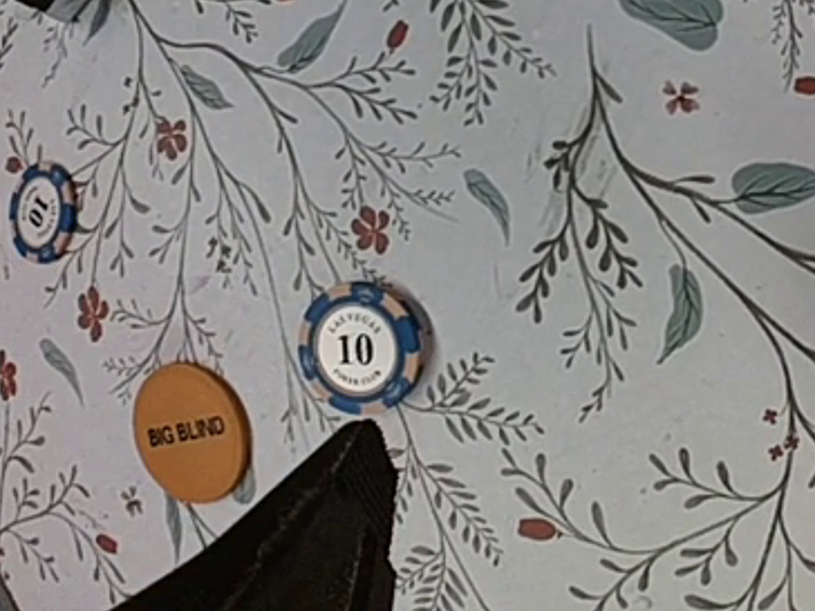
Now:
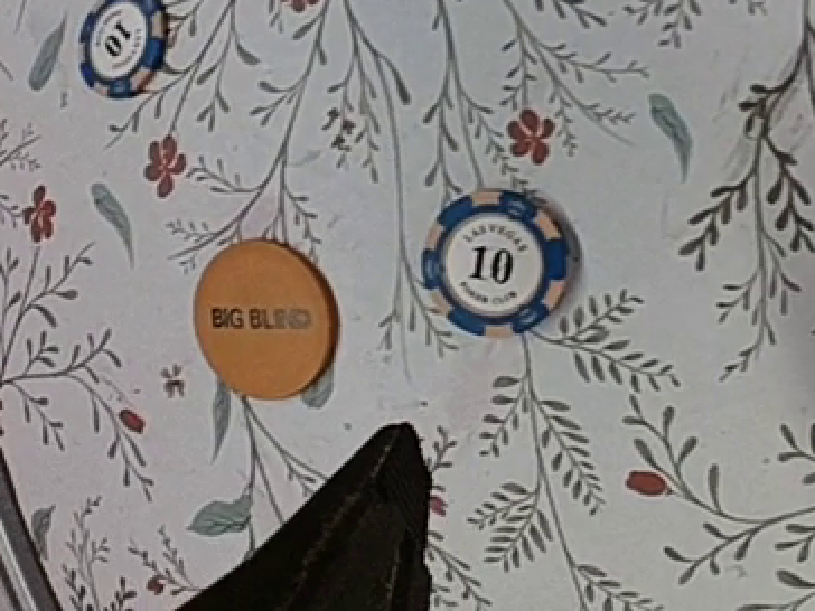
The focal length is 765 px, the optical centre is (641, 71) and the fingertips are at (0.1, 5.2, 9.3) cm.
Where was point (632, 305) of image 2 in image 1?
[485, 365]
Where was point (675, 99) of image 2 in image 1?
[486, 171]
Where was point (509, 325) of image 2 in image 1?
[380, 401]
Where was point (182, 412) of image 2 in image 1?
[144, 528]
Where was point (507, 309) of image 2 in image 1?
[375, 387]
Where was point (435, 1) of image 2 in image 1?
[276, 127]
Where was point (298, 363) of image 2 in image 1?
[223, 466]
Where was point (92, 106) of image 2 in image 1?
[28, 273]
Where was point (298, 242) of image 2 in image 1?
[205, 359]
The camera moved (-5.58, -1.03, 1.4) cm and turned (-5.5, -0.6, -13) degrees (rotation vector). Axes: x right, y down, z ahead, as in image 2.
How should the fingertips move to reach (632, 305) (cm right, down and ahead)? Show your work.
Same point in image 1: (485, 365)
Lens distortion: too large to triangulate
Depth by eye ≈ 19.9 cm
Right of the camera ≈ -0.2 cm
Down from the camera ≈ 6.3 cm
Offset = (right, down, depth) - fingertips = (-0.2, 6.3, 19.9) - (0.1, 5.2, 9.3) = (-0.3, 1.1, 10.6) cm
Would the fingertips close on that exact spot? no
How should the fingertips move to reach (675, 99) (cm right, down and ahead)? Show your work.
Same point in image 1: (486, 171)
Lens distortion: small
Corrected for the turn = (486, 171) rotated by (5.5, 0.6, 13) degrees = (485, 61)
Parallax in x = 485 - 675 = -190 px
Pixels from centre = 485 - 641 = -156 px
Depth = (focal length × move right - pixels from centre × move ahead) / parallax = (765 × (-5.58) - (-156) × 1.4) / (-190) = (-4268.7 - (-218.4)) / (-190) = -4050.3 / (-190) = 21.3 cm
Right of the camera = (x - centre x) × depth / focal length = (675 - 641) × 21.3 / 765 = 0.9 cm
Down from the camera = (y - centre y) × depth / focal length = (99 - 71) × 21.3 / 765 = 0.8 cm
Offset = (right, down, depth) - fingertips = (0.9, 0.8, 21.3) - (0.1, 5.2, 9.3) = (0.8, -4.4, 12.0) cm
Would the fingertips close on that exact spot? no
